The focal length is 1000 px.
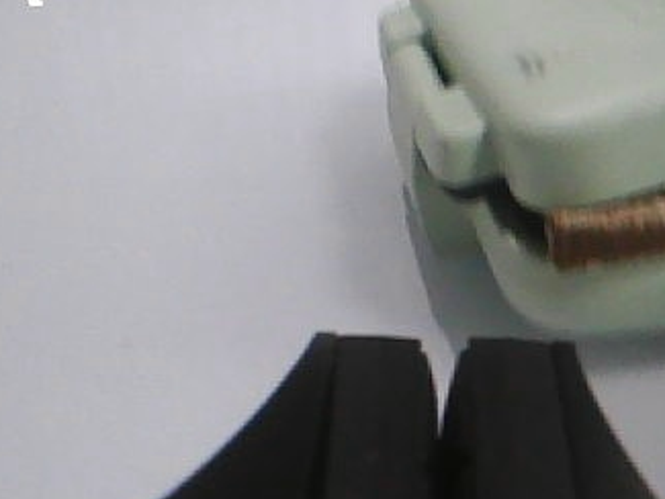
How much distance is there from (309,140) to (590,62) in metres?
0.24

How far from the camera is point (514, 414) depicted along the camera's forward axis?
0.320 ft

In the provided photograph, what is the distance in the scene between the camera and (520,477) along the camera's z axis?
0.09m

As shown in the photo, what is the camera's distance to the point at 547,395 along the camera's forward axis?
10.1 centimetres

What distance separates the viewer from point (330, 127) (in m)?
0.58

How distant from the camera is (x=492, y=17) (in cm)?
41.2

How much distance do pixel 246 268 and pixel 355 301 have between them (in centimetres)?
5.7

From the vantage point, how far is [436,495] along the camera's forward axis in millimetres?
90

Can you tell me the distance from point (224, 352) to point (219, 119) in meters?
0.22

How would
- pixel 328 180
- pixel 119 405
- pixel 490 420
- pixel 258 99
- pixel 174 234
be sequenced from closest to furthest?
1. pixel 490 420
2. pixel 119 405
3. pixel 174 234
4. pixel 328 180
5. pixel 258 99

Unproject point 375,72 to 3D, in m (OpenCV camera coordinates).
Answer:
(0.028, -0.116, 0.651)

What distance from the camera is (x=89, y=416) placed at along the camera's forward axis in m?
0.39

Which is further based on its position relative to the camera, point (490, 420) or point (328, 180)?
point (328, 180)

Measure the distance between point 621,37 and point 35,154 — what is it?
34.2 cm

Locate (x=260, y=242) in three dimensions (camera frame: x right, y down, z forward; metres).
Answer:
(-0.034, -0.004, 0.482)

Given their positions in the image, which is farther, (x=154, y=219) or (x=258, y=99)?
(x=258, y=99)

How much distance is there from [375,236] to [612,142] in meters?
0.17

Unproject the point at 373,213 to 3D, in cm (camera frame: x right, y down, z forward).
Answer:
(2.0, -1.8, 49.9)

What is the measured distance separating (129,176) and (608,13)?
0.27m

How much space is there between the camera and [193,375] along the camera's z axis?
1.323 ft

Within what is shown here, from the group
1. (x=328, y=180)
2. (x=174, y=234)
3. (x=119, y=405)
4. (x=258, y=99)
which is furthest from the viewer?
(x=258, y=99)

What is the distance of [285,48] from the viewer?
0.69 meters

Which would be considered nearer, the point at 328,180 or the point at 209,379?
the point at 209,379
